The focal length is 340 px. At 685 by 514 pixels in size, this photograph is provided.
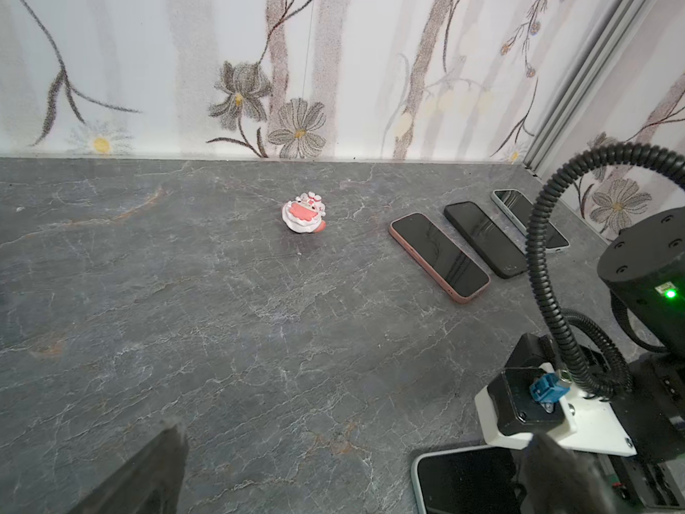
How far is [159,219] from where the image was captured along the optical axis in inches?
16.36

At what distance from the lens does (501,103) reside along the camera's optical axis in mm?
710

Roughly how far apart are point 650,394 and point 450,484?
0.531ft

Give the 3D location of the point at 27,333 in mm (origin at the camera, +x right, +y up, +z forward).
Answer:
(-266, -60, 299)

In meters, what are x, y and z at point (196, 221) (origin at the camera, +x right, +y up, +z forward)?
(-0.180, 0.041, 0.428)

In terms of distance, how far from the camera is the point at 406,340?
14.91 inches

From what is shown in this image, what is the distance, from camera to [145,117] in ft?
1.614

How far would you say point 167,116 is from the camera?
19.70 inches

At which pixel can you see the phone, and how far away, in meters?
(468, 500), 0.281 meters

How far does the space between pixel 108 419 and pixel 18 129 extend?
40.1cm

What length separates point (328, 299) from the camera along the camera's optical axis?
393 millimetres

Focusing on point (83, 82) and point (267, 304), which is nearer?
point (267, 304)

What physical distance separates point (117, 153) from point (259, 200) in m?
0.225

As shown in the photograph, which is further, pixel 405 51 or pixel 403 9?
pixel 405 51

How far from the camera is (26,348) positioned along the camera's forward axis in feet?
0.956

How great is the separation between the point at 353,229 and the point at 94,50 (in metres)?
0.382

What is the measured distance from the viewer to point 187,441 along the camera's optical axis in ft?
0.892

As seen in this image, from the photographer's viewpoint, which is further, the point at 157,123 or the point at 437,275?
the point at 157,123
